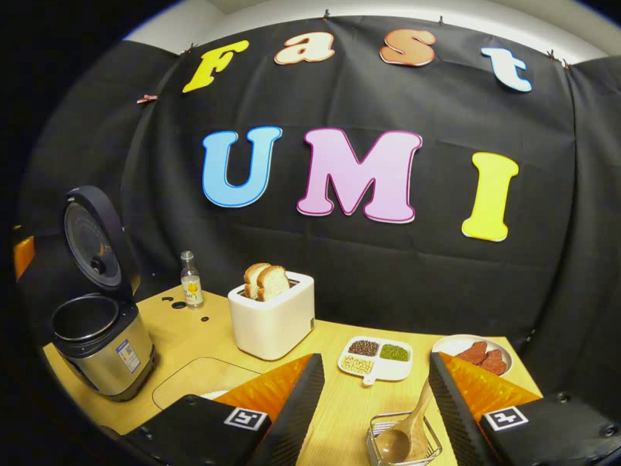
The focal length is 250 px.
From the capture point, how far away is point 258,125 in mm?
763

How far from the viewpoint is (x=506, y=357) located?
1.121 ft

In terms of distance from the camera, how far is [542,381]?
408mm

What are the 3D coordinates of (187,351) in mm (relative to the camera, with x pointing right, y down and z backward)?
(-317, 296, -468)

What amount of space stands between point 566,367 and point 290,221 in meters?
1.102

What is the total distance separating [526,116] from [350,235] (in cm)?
78.1

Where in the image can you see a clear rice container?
(191, 374)

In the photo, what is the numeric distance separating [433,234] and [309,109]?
59.9 centimetres

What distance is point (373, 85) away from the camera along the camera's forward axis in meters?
0.650

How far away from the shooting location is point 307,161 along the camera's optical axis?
28.66 inches

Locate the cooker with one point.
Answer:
(99, 341)

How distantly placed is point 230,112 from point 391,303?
0.940 metres

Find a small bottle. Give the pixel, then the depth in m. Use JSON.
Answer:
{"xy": [190, 281], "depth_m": 0.671}

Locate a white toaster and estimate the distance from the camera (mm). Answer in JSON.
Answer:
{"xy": [272, 321], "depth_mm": 464}

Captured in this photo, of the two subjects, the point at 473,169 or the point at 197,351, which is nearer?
the point at 197,351

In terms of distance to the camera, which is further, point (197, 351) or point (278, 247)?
point (278, 247)

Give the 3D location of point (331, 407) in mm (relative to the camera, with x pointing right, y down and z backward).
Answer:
(10, 336, -324)

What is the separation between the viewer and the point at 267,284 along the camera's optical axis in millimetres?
507

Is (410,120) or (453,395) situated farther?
(410,120)

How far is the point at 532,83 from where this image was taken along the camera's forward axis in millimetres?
463

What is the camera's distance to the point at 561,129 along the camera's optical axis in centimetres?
45.3
